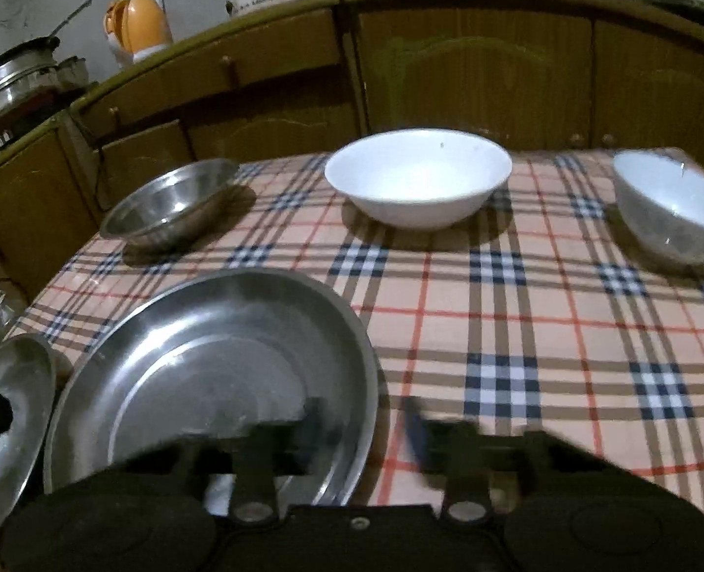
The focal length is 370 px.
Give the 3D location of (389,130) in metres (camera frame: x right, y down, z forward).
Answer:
(0.062, -0.263, 0.579)

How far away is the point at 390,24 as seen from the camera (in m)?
0.459

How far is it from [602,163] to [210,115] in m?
0.683

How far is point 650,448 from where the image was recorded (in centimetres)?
12.2

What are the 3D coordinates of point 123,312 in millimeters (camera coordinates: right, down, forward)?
(-205, 20, 283)

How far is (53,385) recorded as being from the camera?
0.633 feet

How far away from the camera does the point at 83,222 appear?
847 mm

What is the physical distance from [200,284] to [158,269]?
0.128 metres

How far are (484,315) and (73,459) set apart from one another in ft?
0.901

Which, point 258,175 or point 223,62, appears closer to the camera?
point 258,175

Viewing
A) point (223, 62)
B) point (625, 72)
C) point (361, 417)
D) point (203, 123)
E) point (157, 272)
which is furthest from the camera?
point (203, 123)

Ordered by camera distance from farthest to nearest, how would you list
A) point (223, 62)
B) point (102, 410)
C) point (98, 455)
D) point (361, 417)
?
point (223, 62)
point (102, 410)
point (98, 455)
point (361, 417)

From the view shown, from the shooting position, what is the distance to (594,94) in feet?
1.378

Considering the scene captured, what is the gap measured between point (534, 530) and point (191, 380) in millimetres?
194

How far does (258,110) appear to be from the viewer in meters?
0.618

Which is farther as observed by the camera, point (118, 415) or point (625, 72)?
point (625, 72)

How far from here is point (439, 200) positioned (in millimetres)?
229

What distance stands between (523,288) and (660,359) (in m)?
0.105

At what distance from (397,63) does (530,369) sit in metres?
0.513

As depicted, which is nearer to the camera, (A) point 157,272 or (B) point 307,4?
(A) point 157,272

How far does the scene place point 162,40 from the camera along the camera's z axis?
0.698m

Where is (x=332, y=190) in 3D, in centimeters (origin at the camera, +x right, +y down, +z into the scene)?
(-2.0, -9.9, 37.3)

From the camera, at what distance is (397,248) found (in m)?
0.278
